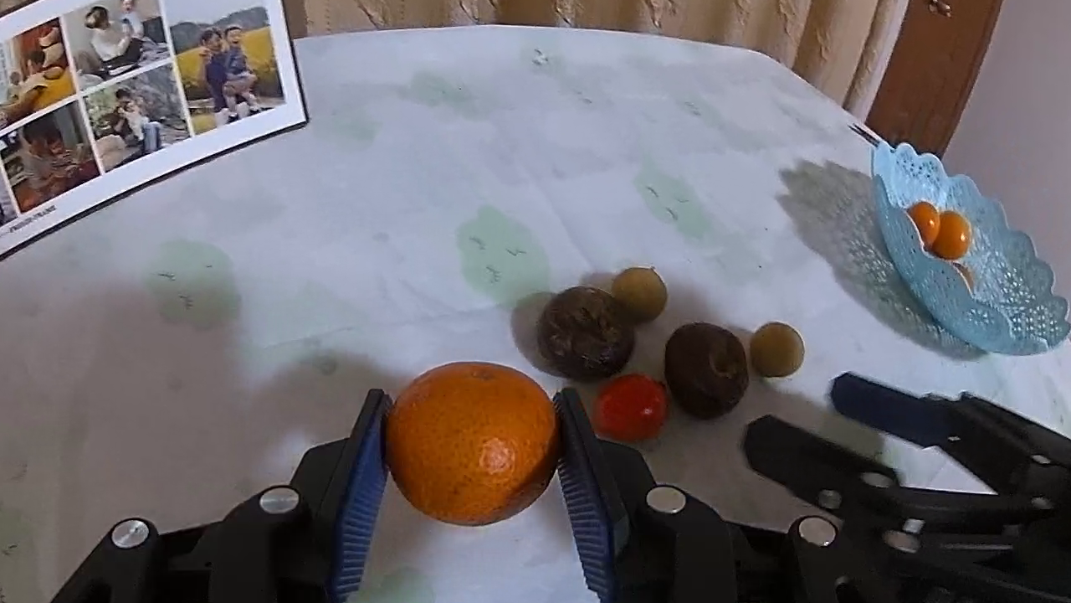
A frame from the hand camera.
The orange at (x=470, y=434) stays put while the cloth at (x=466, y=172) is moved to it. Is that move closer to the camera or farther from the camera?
closer
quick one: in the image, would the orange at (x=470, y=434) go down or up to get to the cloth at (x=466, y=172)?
up
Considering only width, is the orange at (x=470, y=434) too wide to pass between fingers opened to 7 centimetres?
no
